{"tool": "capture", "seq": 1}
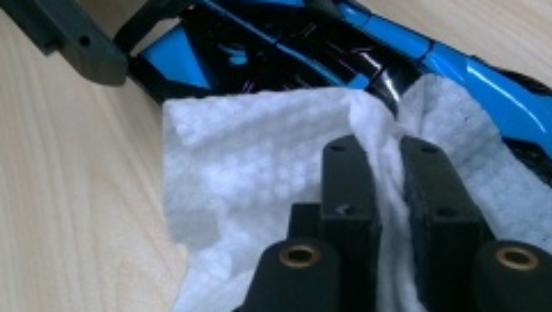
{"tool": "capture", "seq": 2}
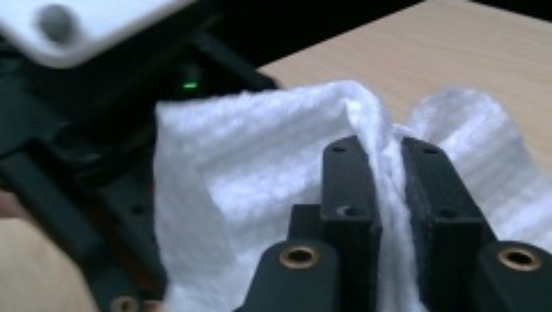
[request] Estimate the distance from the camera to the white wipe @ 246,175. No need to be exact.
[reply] The white wipe @ 246,175 sits about 5 in away.
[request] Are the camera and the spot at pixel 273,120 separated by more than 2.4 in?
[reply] Yes.
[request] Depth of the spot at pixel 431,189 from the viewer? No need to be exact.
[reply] Maybe 3 in.
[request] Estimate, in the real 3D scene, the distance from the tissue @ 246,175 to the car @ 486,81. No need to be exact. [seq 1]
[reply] My estimate is 2 in.
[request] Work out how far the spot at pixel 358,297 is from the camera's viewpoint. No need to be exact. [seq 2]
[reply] 3 in or so.
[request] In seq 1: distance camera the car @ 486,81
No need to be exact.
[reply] The depth is 4 in.
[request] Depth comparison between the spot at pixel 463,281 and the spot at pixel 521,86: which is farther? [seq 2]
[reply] It would be the spot at pixel 521,86.
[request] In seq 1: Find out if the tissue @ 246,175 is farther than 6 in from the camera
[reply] No.
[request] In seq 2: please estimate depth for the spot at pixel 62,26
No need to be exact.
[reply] Depth: 4 in.
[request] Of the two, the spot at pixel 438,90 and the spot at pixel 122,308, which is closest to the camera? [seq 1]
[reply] the spot at pixel 438,90
